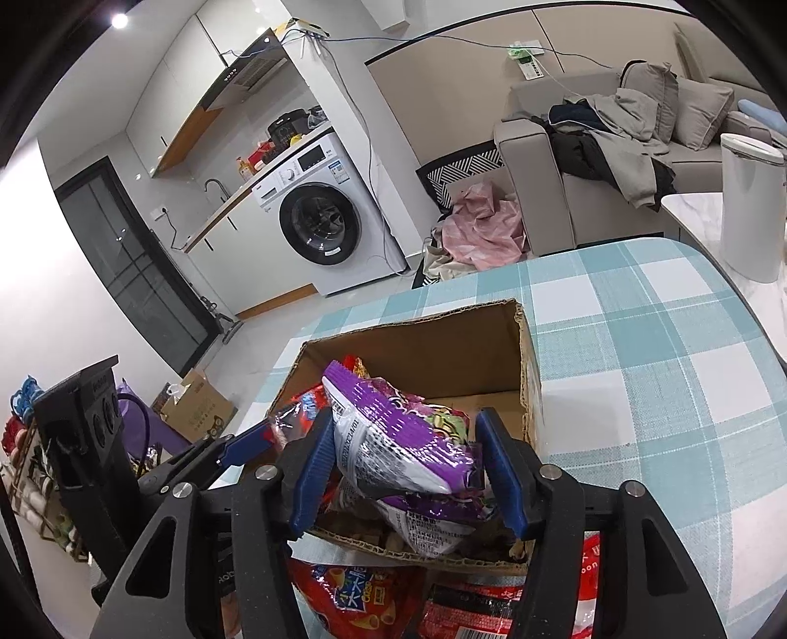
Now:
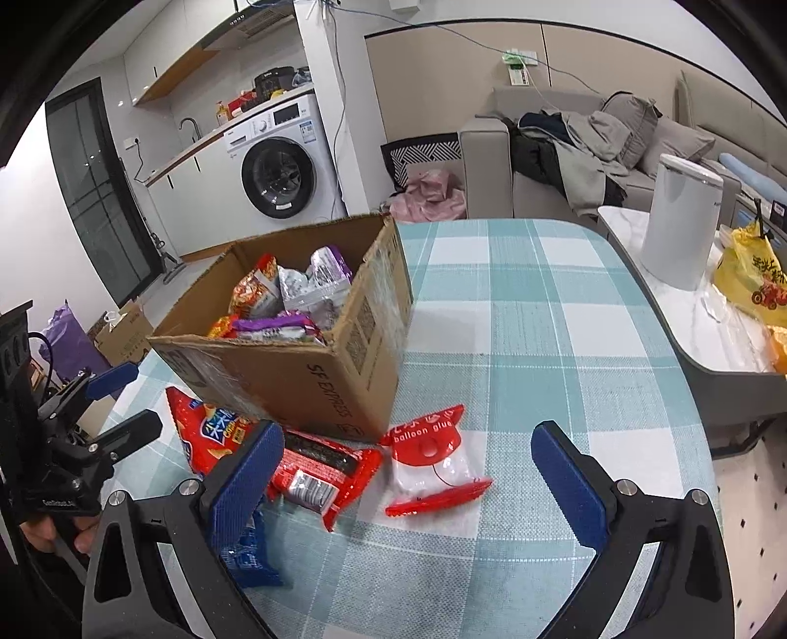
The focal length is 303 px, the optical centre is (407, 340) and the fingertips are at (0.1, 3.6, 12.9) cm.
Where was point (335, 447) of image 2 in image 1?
[497, 593]
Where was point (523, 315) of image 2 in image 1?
[658, 382]
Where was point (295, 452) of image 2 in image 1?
[455, 609]
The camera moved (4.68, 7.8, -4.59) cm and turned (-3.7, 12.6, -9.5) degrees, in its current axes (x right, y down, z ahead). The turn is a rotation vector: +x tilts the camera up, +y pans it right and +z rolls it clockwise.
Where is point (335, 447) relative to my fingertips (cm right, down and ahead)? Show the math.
Same point in image 1: (497, 593)
Lens distortion: too large to triangulate
Depth ≈ 19.0 cm
Right of the camera ≈ -4.8 cm
Down from the camera ≈ 7.1 cm
From the fingertips = (right, down, depth) − fingertips = (-4.8, 7.1, 19.0) − (0.1, 3.6, 12.9) = (-4.9, 3.5, 6.1) cm
Between the fingers? no
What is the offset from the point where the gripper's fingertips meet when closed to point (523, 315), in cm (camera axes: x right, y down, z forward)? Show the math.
Same point in image 1: (658, 382)
Lens distortion: too large to triangulate
Depth ≈ 28.1 cm
Right of the camera ≈ 11.4 cm
Down from the camera ≈ -2.5 cm
From the fingertips = (right, down, depth) − fingertips = (11.4, -2.5, 28.1) − (0.1, 3.6, 12.9) = (11.3, -6.1, 15.2) cm
Between the fingers? no
